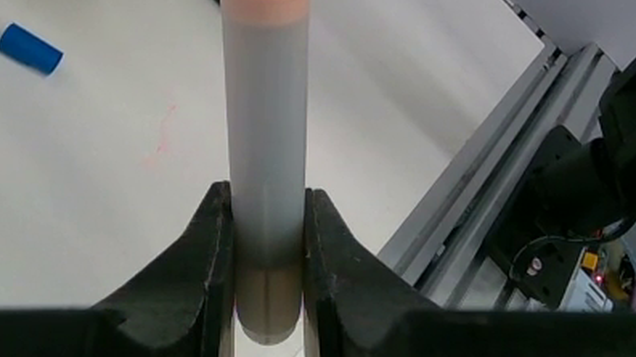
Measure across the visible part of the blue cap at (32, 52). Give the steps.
Actual span ≈ 3.2 cm
Edges: (2, 34), (56, 66)
Apparent span = √((56 − 2)² + (66 − 34)²) = 63 px
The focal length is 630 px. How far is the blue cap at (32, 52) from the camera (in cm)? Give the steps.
Distance from the camera = focal length × actual span / apparent span = 630 × 3.2 / 63 = 32.0 cm
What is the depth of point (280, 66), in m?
0.100
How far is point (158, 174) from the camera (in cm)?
34.8
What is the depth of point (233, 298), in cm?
12.4
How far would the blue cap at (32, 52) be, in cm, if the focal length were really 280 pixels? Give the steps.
Distance from the camera = focal length × actual span / apparent span = 280 × 3.2 / 63 = 14.2 cm
